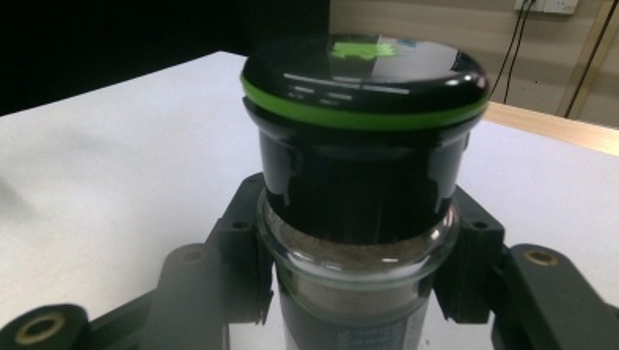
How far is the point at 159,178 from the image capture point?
0.277 m

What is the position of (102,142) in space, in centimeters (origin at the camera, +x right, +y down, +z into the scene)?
(-20.2, -3.2, 33.4)

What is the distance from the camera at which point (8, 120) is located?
38.7cm

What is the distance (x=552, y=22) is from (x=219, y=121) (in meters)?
1.245

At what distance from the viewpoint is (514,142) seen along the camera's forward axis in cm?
29.5

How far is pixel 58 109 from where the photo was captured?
410 millimetres

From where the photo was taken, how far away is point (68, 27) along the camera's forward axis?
0.697 meters

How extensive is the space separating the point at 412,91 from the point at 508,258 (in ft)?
0.141

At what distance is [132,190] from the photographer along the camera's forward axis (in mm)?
266

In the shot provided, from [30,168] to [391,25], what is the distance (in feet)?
4.645

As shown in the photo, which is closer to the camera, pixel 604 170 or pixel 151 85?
pixel 604 170

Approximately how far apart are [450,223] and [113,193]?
263 millimetres

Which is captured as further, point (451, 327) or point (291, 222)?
point (451, 327)

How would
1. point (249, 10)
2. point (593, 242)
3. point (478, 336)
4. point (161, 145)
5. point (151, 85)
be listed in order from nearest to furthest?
1. point (478, 336)
2. point (593, 242)
3. point (161, 145)
4. point (151, 85)
5. point (249, 10)

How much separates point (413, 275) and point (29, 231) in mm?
270

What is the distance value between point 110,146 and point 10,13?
541mm

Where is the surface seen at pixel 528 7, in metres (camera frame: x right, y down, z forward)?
(0.723, -0.555, 1.112)

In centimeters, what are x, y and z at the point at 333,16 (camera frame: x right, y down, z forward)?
(11.2, -72.9, 156.6)

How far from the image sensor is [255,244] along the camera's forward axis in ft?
0.248

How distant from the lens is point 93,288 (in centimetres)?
19.2

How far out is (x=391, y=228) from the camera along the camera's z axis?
0.198ft

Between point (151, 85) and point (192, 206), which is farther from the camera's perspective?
point (151, 85)

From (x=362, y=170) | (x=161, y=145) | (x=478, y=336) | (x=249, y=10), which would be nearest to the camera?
(x=362, y=170)
